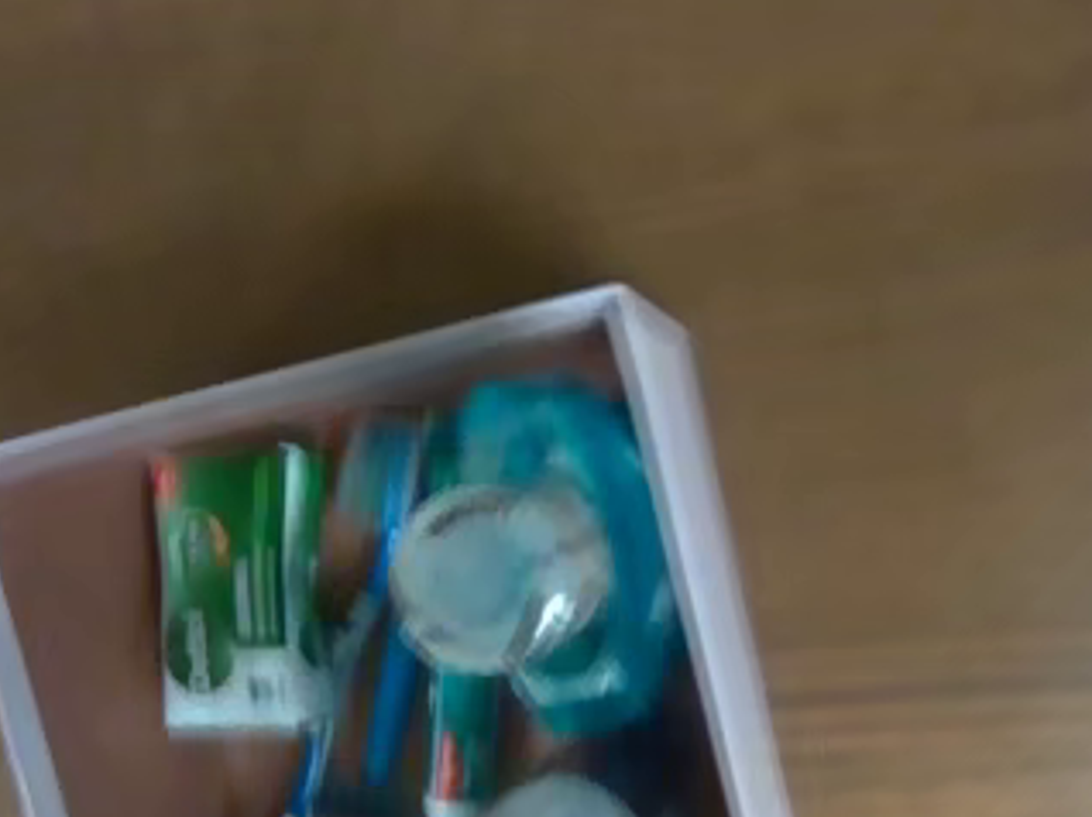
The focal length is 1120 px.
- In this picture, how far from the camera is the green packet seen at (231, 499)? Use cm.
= 34.1
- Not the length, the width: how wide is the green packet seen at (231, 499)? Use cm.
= 4.7
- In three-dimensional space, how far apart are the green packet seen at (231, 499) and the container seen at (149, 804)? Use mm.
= 105
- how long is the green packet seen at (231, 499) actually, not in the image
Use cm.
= 8.5
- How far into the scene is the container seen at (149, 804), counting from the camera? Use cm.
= 35.9
